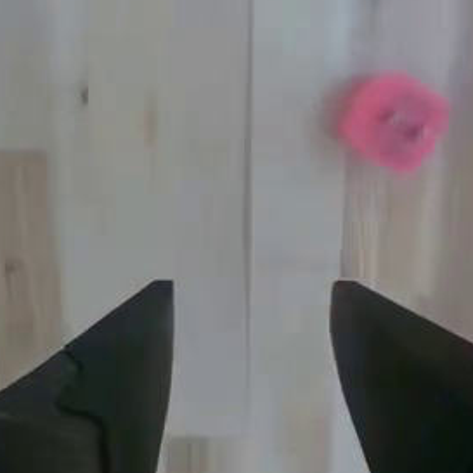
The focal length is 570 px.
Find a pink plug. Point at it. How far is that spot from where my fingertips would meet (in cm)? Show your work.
Where the fingertips would meet: at (257, 302), depth ≈ 10.9 cm
Pink plug: at (397, 115), depth ≈ 21.9 cm
Forward = object depth - fingertip depth = 21.9 - 10.9 = 11.0 cm
Right of the fingertips ≈ 6.5 cm
Down from the fingertips ≈ -5.4 cm
Straight-line distance = √(forward² + right² + down²) = √(11.0² + 6.5² + (-5.4)²) = 13.9 cm
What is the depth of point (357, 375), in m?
0.093
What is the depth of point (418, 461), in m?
0.074
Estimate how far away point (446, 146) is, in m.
0.259
